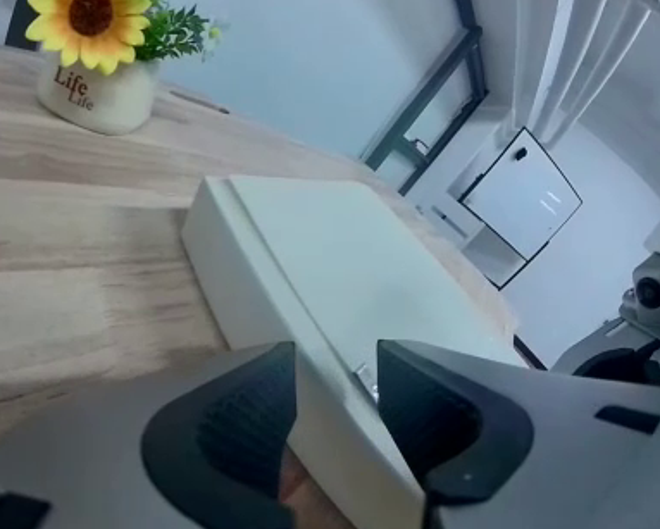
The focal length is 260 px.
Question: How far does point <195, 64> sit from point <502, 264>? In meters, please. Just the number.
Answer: 3.138

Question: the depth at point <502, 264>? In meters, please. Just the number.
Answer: 2.576

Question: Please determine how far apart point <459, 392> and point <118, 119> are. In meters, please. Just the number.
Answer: 0.320

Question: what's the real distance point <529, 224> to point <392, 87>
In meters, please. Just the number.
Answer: 1.976

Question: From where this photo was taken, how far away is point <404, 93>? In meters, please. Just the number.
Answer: 1.261

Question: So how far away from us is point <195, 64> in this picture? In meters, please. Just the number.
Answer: 0.572

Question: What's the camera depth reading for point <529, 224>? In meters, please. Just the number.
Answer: 2.104

